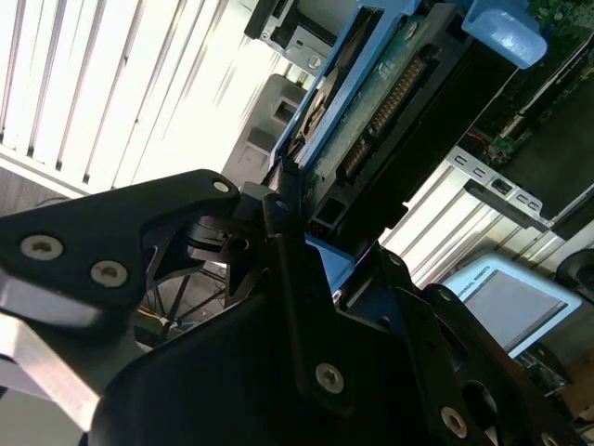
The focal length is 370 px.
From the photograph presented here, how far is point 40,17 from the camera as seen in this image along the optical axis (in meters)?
0.425

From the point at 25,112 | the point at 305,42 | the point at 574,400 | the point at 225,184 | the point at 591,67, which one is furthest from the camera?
the point at 574,400

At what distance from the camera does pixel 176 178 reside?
103mm

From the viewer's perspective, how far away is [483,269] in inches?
22.05

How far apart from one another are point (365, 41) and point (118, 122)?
43.1cm

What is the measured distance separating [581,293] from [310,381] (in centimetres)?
72.1

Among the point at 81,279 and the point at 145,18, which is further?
the point at 145,18

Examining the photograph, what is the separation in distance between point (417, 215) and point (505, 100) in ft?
0.659

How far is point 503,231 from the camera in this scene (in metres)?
0.566

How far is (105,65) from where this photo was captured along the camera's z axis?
0.452 metres

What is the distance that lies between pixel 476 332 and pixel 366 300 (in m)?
0.033

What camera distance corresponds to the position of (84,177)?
1.762 feet

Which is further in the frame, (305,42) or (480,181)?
(480,181)

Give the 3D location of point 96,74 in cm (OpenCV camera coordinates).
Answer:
(-25.0, -18.4, 45.8)

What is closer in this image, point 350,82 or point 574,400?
point 350,82

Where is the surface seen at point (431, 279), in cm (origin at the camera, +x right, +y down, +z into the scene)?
(22.9, 9.8, 61.9)

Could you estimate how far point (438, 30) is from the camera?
0.098 metres

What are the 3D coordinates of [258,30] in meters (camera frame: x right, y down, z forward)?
(-0.028, -0.143, 0.274)

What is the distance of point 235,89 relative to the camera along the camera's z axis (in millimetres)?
463

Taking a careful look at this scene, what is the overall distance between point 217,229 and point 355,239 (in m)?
0.049

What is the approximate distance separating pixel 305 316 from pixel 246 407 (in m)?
0.021

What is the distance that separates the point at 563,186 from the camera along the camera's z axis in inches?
14.36

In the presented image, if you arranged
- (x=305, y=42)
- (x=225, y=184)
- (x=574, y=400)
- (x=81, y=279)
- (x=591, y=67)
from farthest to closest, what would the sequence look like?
(x=574, y=400) → (x=591, y=67) → (x=305, y=42) → (x=225, y=184) → (x=81, y=279)
